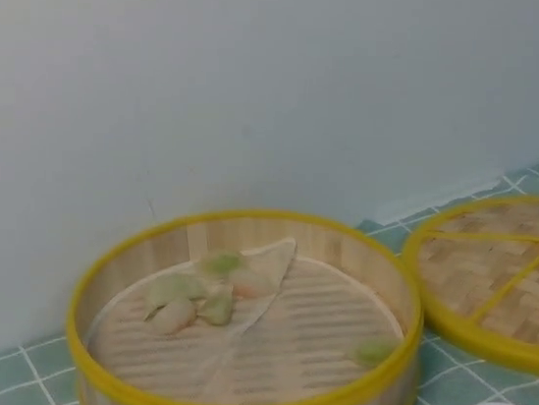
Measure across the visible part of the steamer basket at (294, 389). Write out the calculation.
Actual size ≈ 24.2 cm
Opposite edges: (77, 369), (421, 309)
Size in pixels = √((421 − 77)² + (369 − 309)²) = 349 px
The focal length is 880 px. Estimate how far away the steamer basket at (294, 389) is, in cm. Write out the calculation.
Depth = focal length × actual size ÷ size in pixels = 880 × 24.2 ÷ 349 = 61.0 cm
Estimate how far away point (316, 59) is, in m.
0.730
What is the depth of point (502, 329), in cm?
68.4
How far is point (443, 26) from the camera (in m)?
0.781
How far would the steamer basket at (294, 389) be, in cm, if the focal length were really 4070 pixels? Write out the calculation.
Depth = focal length × actual size ÷ size in pixels = 4070 × 24.2 ÷ 349 = 282.2 cm
